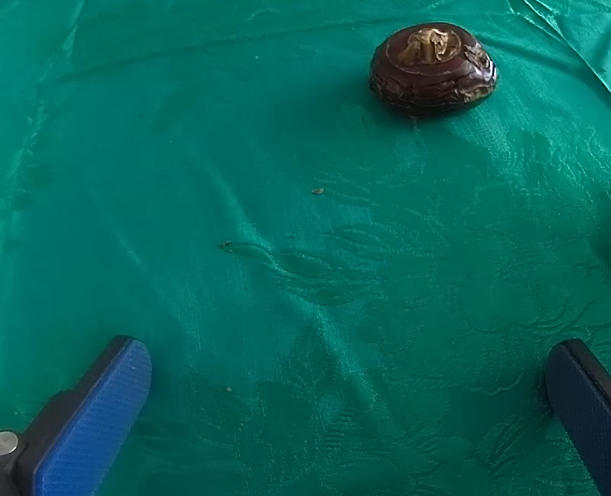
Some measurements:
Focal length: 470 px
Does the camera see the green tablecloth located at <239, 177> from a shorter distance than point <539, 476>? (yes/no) no
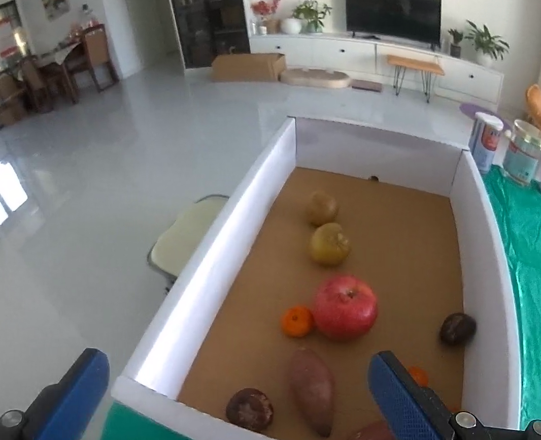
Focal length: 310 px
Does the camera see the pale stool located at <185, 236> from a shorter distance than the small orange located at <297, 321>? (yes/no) no
